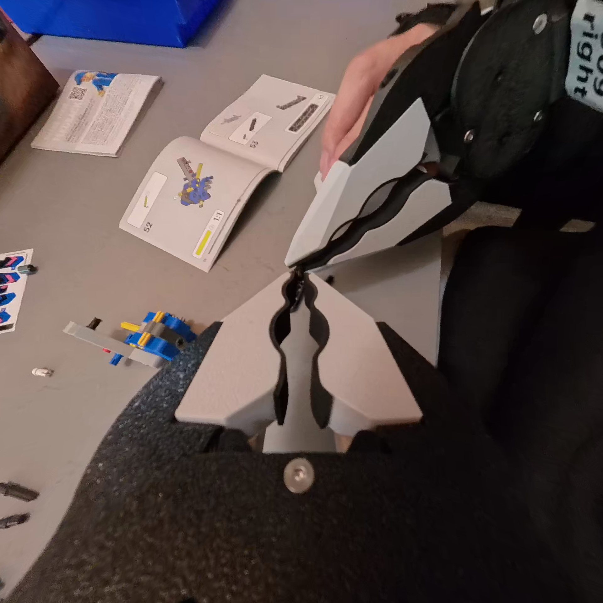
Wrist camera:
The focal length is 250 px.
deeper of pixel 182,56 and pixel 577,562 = pixel 182,56
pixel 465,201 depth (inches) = 6
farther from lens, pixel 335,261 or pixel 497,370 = pixel 497,370
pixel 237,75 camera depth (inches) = 13
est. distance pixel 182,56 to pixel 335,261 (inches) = 16
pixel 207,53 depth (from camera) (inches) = 13
